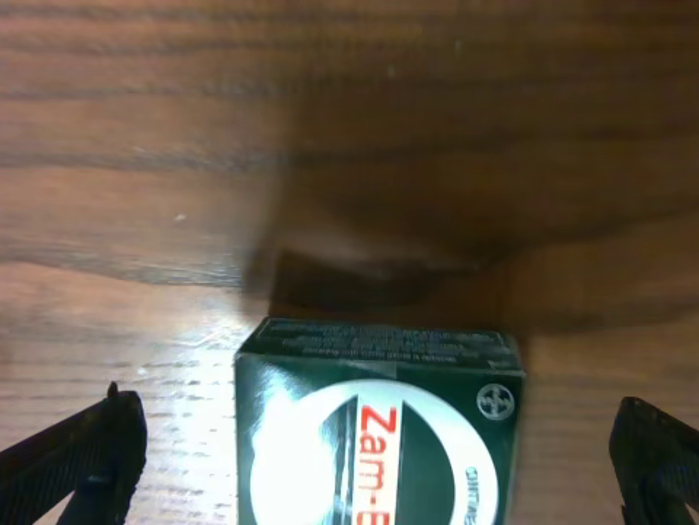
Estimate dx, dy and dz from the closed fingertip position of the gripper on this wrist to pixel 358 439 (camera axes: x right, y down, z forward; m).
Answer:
(-0.003, 0.004, 0.008)

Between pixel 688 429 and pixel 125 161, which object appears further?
pixel 125 161

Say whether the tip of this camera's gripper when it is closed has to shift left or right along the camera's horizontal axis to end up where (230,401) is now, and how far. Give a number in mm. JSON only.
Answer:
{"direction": "left", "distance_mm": 39}

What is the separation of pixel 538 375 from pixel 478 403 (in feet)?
0.108

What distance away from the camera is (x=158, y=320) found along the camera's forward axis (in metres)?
0.132

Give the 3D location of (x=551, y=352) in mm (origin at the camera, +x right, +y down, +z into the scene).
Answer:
(53, 24, 122)

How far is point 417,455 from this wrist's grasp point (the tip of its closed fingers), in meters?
0.014

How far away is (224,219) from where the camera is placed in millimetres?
125

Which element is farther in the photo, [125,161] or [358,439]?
[125,161]

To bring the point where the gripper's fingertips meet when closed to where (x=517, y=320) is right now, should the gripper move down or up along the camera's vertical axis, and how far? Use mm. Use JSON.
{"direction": "up", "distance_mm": 19}

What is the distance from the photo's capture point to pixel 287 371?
0.103 m

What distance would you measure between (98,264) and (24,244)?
0.069 feet

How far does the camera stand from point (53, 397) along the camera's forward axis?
14.1 cm

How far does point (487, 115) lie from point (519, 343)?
0.193 feet

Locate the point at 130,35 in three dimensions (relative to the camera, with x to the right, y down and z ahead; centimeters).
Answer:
(-5.3, -5.6, 11.8)

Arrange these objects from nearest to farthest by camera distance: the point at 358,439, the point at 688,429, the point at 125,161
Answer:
the point at 688,429 < the point at 358,439 < the point at 125,161

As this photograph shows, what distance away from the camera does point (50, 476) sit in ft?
0.237

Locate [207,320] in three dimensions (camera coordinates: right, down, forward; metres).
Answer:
(-0.038, 0.016, 0.131)

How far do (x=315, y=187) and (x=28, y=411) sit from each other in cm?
10.8

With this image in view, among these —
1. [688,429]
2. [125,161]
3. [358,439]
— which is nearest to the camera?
[688,429]

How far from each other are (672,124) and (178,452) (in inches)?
6.21

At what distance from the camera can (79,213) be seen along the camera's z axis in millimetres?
129

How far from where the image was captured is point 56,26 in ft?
0.393

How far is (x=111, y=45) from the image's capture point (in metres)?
0.119

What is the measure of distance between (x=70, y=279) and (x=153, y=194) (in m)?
0.034

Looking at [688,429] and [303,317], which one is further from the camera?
[303,317]

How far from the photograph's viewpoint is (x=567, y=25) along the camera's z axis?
0.348ft
